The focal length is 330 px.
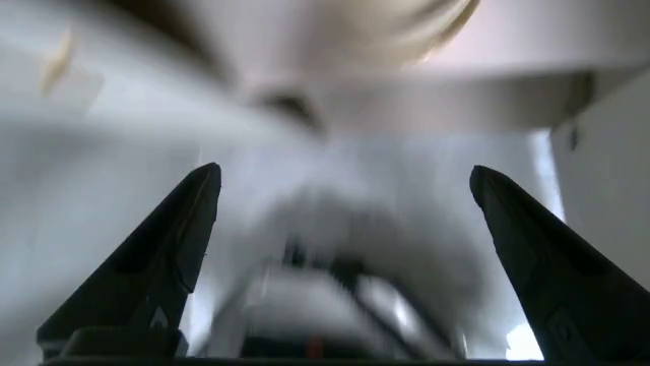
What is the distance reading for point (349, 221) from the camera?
739 mm

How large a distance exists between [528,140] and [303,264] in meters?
0.47

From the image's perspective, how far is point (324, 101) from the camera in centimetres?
63.8

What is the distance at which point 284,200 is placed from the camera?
31.58 inches

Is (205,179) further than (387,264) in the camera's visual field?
No

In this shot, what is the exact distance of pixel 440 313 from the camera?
666mm

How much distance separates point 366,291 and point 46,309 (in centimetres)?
58.6

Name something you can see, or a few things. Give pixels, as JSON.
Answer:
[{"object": "blurred bowl", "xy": [406, 20]}]

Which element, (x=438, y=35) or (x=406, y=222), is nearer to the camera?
(x=438, y=35)

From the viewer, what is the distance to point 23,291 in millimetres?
576

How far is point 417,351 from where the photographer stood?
1.518 feet

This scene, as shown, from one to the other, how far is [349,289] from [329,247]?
259 millimetres

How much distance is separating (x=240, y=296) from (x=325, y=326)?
161mm

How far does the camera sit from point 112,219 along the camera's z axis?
70.9 cm

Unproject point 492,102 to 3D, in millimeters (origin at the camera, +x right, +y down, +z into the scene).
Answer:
(266, -126, 522)

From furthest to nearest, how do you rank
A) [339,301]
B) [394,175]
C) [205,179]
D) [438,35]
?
[394,175]
[339,301]
[438,35]
[205,179]

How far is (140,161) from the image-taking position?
0.75 metres

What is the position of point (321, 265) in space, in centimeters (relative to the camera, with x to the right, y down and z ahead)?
(-0.3, 13.7, 54.2)
